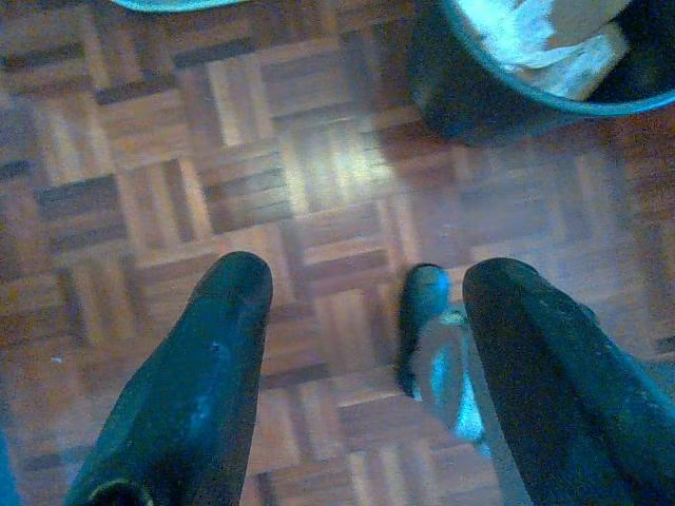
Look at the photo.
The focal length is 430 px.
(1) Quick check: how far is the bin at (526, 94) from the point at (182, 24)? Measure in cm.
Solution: 51.7 centimeters
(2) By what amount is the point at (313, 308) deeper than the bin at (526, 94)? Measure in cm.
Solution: 30.3 centimeters
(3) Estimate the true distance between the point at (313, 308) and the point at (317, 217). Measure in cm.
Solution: 13.8 centimeters
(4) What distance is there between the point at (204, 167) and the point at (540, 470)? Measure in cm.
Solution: 64.3 centimeters
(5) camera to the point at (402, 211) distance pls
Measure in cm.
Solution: 64.3 centimeters
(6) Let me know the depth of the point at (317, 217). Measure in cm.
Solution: 64.4 centimeters
